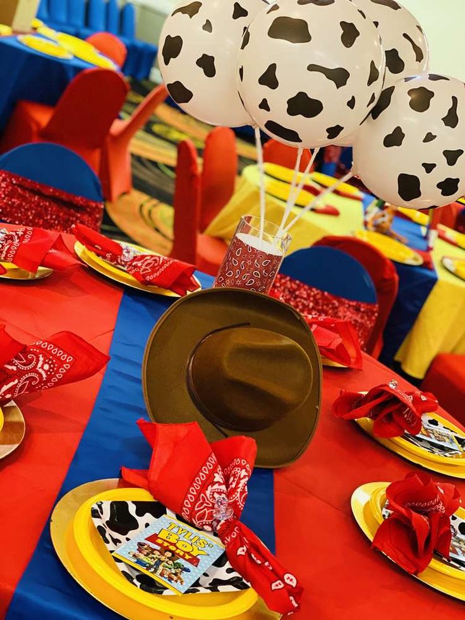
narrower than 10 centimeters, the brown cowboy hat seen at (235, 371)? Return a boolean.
False

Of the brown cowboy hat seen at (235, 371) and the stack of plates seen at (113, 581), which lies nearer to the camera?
stack of plates

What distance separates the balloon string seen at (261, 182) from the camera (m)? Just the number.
2.108

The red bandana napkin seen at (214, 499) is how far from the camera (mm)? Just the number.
1670

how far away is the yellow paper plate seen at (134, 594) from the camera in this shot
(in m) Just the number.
1.508

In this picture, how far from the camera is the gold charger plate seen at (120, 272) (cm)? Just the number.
243.5

